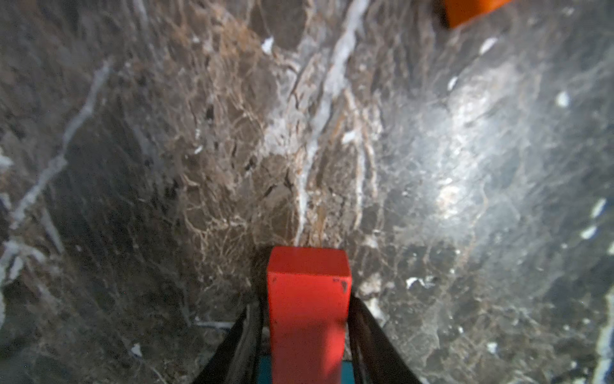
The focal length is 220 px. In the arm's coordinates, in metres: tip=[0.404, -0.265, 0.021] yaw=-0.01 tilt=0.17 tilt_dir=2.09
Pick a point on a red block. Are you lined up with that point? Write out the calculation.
Red block: at (309, 316)
Spot straight below the gripper: (301, 308)
Error right in the picture ≈ 0.004 m
Error up in the picture ≈ 0.010 m (measured in the arm's xy plane; from this camera angle, the point appears below the landing spot)
Picture right, in the arm's axes = (cos(yaw), sin(yaw)) = (cos(-0.01), sin(-0.01)) = (1.000, -0.010)
Picture up, in the arm's axes = (-sin(yaw), cos(yaw)) = (0.010, 1.000)
Move = error right × picture right + error up × picture up = 0.004 × (1.000, -0.010) + 0.010 × (0.010, 1.000) = (0.004, 0.010) m
Goal = tip + move = (0.404, -0.265) + (0.004, 0.010) = (0.408, -0.255) m
Distance to move = √(0.004² + 0.010²) = 0.011 m
Lined up (within 0.02 m)? 0.011 < 0.02, so yes
